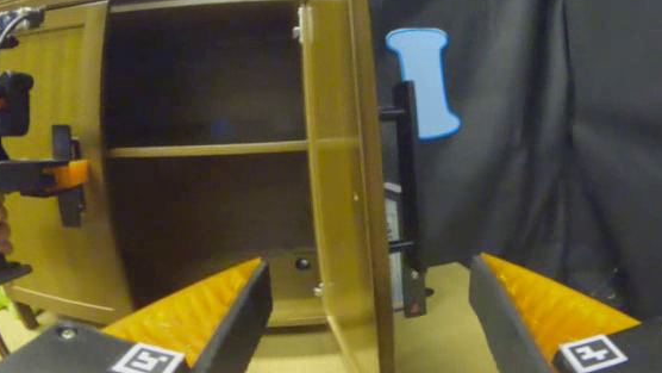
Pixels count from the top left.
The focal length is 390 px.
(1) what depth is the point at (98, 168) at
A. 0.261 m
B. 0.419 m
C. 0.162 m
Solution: B. 0.419 m
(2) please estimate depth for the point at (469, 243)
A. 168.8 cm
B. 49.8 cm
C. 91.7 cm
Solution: C. 91.7 cm
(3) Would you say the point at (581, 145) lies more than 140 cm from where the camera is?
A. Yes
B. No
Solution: B. No
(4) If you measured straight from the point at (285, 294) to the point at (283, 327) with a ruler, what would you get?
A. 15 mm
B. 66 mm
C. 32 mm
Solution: B. 66 mm
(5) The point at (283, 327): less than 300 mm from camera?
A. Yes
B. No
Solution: B. No
